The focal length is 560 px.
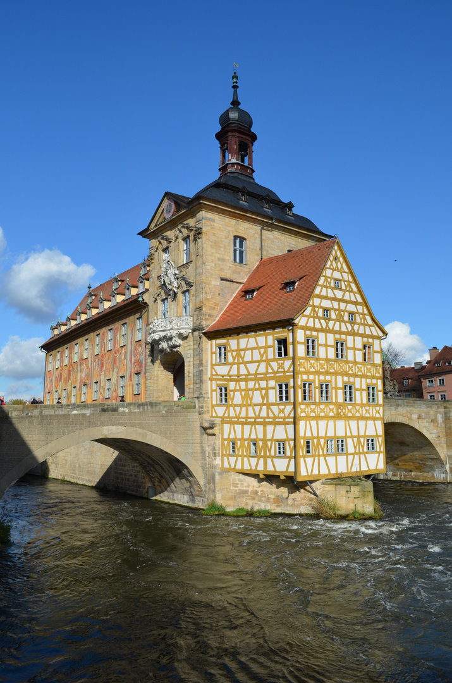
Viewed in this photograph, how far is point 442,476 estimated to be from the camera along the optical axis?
117ft

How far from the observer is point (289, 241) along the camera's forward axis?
30.1 metres

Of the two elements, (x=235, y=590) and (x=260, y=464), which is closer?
(x=235, y=590)

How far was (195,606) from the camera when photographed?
1312cm

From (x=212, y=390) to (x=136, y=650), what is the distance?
49.4 feet

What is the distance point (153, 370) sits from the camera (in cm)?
2992

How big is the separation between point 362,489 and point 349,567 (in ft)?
22.7

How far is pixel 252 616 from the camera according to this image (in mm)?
12383

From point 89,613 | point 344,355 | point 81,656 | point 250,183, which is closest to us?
point 81,656

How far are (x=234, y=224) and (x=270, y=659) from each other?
2086 centimetres

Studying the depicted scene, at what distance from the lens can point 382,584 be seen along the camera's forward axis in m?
14.5

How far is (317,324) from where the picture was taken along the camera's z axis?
23.2 metres

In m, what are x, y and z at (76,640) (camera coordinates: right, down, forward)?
(-3.03, 6.07, 11.30)

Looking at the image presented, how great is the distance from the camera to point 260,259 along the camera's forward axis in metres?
28.5

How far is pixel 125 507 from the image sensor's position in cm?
2684

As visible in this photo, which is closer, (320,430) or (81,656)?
(81,656)

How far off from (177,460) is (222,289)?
8.27 metres

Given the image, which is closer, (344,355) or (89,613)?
(89,613)

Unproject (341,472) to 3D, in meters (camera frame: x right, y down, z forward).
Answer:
(4.86, 5.48, 23.38)

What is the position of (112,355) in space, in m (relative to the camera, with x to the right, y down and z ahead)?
(-7.64, 0.92, 37.56)

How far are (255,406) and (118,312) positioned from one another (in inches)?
648

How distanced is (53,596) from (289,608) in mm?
5953

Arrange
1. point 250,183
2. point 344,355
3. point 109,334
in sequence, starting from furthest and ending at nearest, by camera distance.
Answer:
point 109,334
point 250,183
point 344,355
